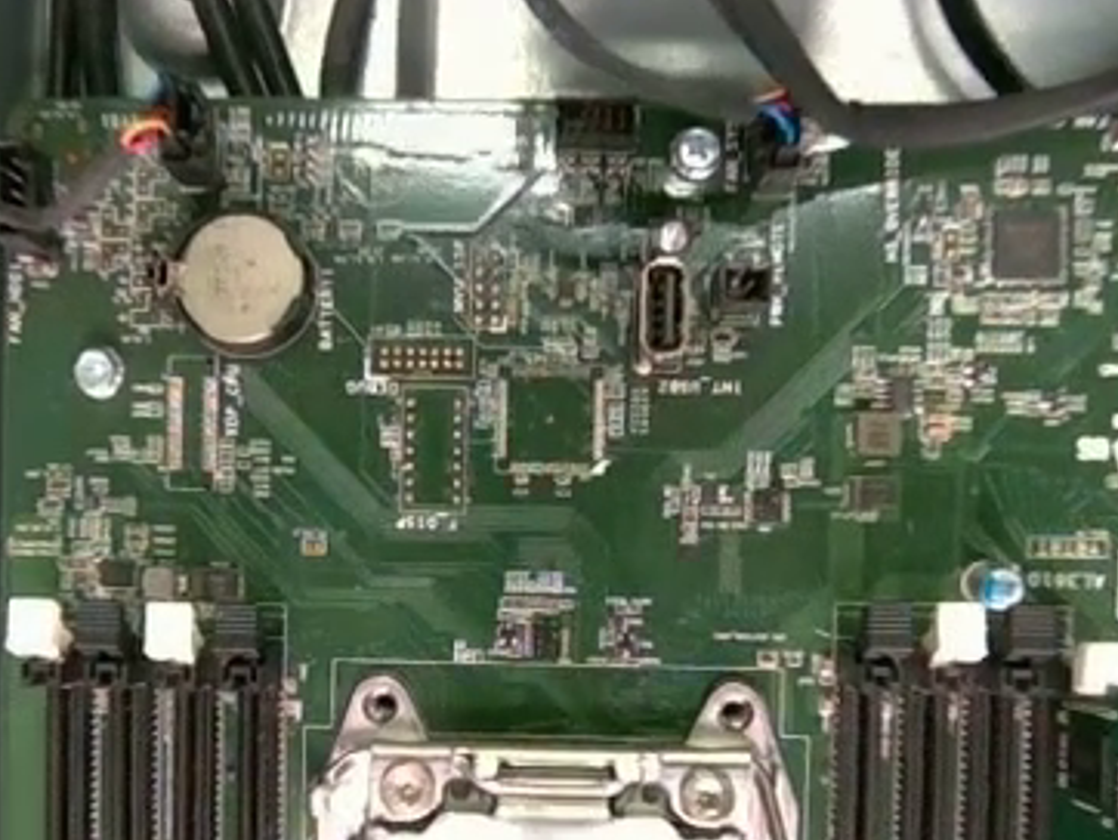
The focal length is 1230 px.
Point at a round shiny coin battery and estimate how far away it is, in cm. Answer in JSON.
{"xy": [242, 282], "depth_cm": 18.8}
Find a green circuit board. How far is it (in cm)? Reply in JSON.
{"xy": [535, 504], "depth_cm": 19.4}
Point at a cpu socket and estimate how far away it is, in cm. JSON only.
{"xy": [535, 789], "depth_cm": 18.8}
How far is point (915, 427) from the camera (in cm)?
19.2
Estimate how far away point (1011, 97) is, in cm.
18.3
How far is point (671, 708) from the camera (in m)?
0.19
